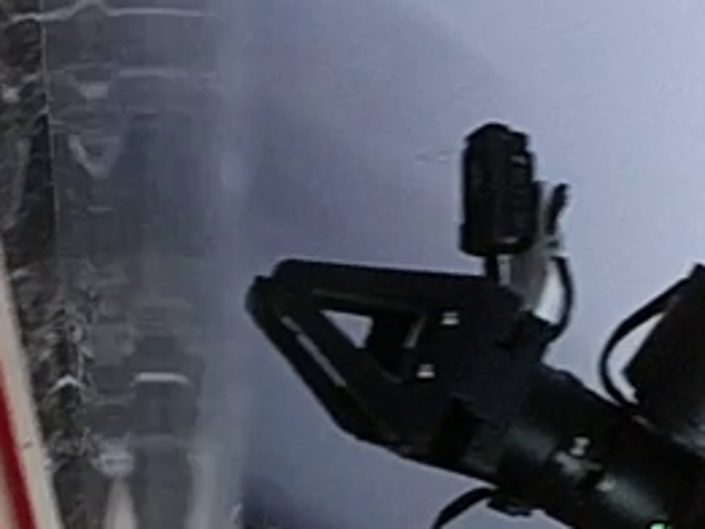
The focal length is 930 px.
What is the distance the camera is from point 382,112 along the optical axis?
1.937ft

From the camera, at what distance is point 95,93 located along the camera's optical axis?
422mm

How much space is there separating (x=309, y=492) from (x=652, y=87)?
369 mm

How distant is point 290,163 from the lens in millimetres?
602

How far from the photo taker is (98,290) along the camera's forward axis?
0.412 metres

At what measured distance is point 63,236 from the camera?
37.8 centimetres

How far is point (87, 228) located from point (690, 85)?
1.260 feet

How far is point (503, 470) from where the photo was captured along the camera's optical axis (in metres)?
0.358

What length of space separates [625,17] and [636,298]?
0.178m

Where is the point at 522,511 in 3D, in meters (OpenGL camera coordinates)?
(0.073, -0.100, -0.375)

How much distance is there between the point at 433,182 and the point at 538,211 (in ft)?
0.685

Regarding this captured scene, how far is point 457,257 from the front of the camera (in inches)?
23.81

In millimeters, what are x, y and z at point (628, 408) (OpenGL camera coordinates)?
(118, -58, -381)

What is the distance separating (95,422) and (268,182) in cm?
24.9

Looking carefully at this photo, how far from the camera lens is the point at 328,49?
585 mm

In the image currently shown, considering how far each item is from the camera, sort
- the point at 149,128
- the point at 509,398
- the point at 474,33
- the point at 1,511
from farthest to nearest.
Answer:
the point at 474,33 > the point at 149,128 > the point at 509,398 > the point at 1,511

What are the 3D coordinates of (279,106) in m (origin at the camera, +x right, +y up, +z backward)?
(-0.045, 0.102, -0.595)

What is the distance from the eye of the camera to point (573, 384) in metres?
0.375

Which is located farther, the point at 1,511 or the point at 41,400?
the point at 41,400

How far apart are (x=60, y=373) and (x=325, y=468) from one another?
32.1 cm

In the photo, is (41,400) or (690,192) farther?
(690,192)

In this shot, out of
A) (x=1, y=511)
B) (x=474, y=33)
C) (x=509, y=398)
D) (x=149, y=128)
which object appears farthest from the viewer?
(x=474, y=33)
